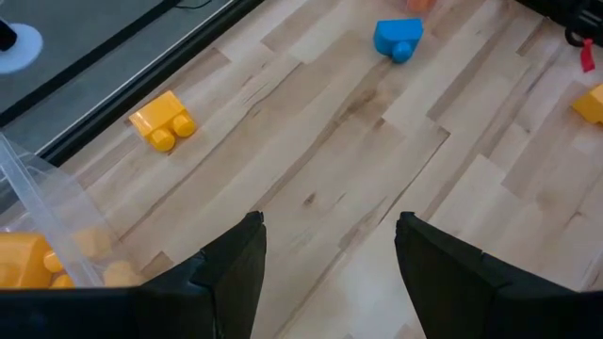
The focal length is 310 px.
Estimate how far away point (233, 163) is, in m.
0.40
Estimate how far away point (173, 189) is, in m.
0.39
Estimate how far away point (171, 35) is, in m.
1.53
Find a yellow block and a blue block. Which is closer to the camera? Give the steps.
Yellow block: pixel (162, 120), depth ≈ 38.6 cm
Blue block: pixel (398, 38), depth ≈ 43.0 cm
Comparison: 38.6 < 43.0
Answer: yellow block
